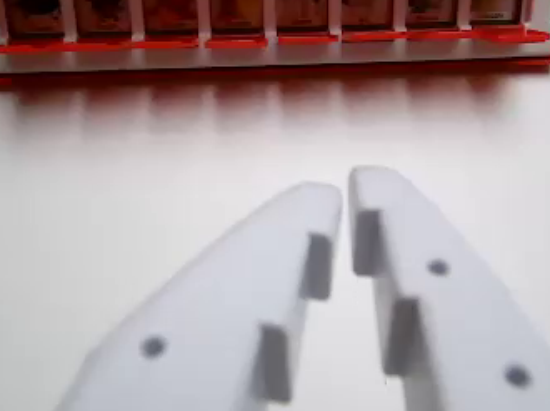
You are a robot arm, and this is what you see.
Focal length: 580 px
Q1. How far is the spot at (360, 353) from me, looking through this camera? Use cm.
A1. 22.8 centimeters from the camera.

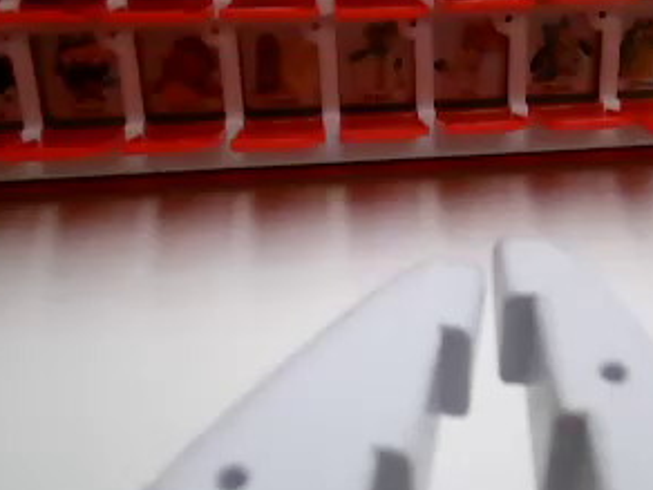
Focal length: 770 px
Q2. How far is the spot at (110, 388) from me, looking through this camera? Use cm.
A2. 23.9 centimeters from the camera.

